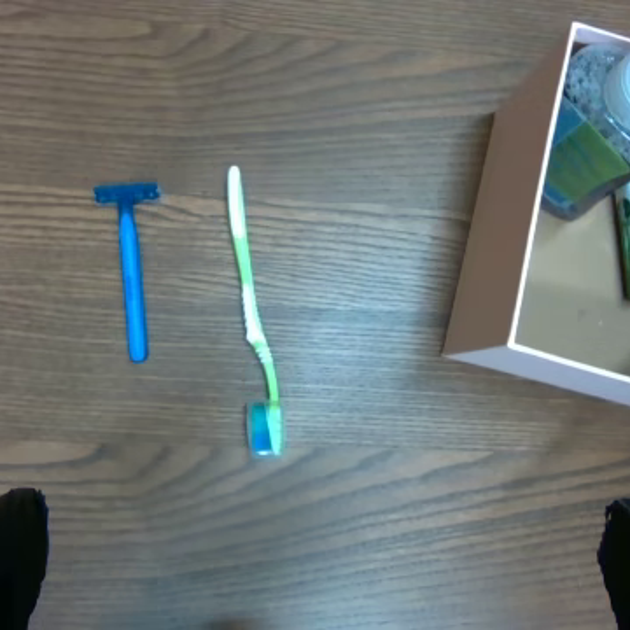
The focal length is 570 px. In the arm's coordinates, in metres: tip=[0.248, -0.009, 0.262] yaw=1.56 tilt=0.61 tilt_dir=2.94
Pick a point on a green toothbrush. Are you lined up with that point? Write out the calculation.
Green toothbrush: pixel (265, 412)
Spot straight below the gripper: (269, 428)
Offset right in the picture ≈ -0.003 m
Offset up in the picture ≈ 0.010 m
Picture right, in the arm's axes = (cos(yaw), sin(yaw)) = (cos(1.56), sin(1.56)) = (0.011, 1.000)
Picture up, in the arm's axes = (-sin(yaw), cos(yaw)) = (-1.000, 0.011)
Move = offset right × picture right + offset up × picture up = -0.003 × (0.011, 1.000) + 0.010 × (-1.000, 0.011) = (-0.010, -0.003) m
Goal = tip + move = (0.248, -0.009) + (-0.010, -0.003) = (0.238, -0.012) m
Length of the move = √((-0.010)² + (-0.003)²) = 0.010 m
Lined up (within 0.02 m)? 0.010 < 0.02, so yes
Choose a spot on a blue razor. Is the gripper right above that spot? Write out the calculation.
Blue razor: pixel (125, 195)
Spot straight below the gripper: (269, 428)
Offset right in the picture ≈ -0.095 m
Offset up in the picture ≈ 0.147 m
Picture right, in the arm's axes = (cos(yaw), sin(yaw)) = (cos(1.56), sin(1.56)) = (0.011, 1.000)
Picture up, in the arm's axes = (-sin(yaw), cos(yaw)) = (-1.000, 0.011)
Move = offset right × picture right + offset up × picture up = -0.095 × (0.011, 1.000) + 0.147 × (-1.000, 0.011) = (-0.148, -0.093) m
Goal = tip + move = (0.248, -0.009) + (-0.148, -0.093) = (0.100, -0.102) m
Length of the move = √((-0.148)² + (-0.093)²) = 0.175 m
Lined up (within 0.02 m)? 0.175 ≥ 0.02, so no
